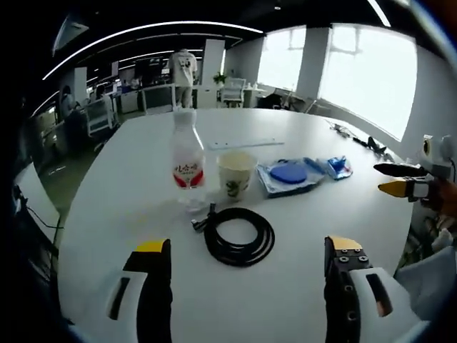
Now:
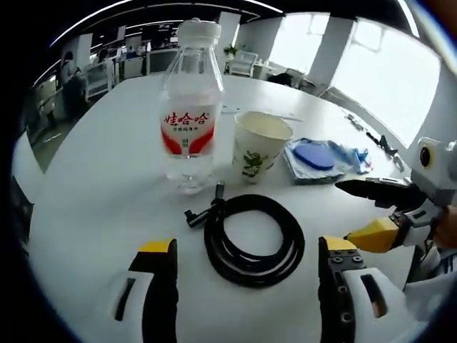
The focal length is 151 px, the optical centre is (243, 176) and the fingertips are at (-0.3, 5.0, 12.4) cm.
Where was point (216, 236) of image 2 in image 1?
[212, 234]
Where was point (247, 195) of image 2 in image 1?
[231, 208]
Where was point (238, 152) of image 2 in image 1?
[222, 181]
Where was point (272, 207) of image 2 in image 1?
[249, 215]
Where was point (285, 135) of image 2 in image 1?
[250, 166]
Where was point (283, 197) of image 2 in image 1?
[260, 207]
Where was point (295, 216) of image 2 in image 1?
[267, 219]
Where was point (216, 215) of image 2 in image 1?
[211, 222]
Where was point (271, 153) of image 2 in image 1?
[243, 179]
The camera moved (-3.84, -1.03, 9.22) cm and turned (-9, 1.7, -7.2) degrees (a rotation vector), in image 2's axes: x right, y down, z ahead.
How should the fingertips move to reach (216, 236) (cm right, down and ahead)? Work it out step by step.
Match in image 1: (212, 234)
Lens distortion: small
Without the rotation = (212, 234) rotated by (9, -1.7, 7.2) degrees = (203, 204)
Disparity in y = 204 - 236 = -32 px
Pixels from centre = 204 - 176 = 28 px
Depth = (focal length * move down - pixels from centre * move ahead) / disparity = (151 * (-1.03) - 28 * 9.22) / (-32) = (-155.53 - 258.16) / (-32) = -413.69 / (-32) = 12.9 cm
Right of the camera ≈ -2.5 cm
Down from the camera ≈ 5.5 cm
From the fingertips = (right, down, depth) - fingertips = (-2.5, 5.5, 12.9) - (-0.3, 5.0, 12.4) = (-2.2, 0.5, 0.5) cm
If I closed now, would that point be between the fingertips? maybe
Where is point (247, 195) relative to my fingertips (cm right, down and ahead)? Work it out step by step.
Match in image 1: (231, 208)
Lens distortion: small
Without the rotation = (231, 208) rotated by (9, -1.7, 7.2) degrees = (224, 182)
Disparity in x = 224 - 247 = -23 px
Pixels from centre = 224 - 243 = -19 px
Depth = (focal length * move right - pixels from centre * move ahead) / disparity = (151 * (-3.84) - (-19) * 9.22) / (-23) = (-579.84 - (-175.18)) / (-23) = -404.66 / (-23) = 17.6 cm
Right of the camera = (x - centre x) * depth / focal length = (247 - 243) * 17.6 / 151 = 0.5 cm
Down from the camera = (y - centre y) * depth / focal length = (195 - 176) * 17.6 / 151 = 2.2 cm
From the fingertips = (right, down, depth) - fingertips = (0.5, 2.2, 17.6) - (-0.3, 5.0, 12.4) = (0.8, -2.8, 5.2) cm
If I closed now, would that point be between the fingertips? no
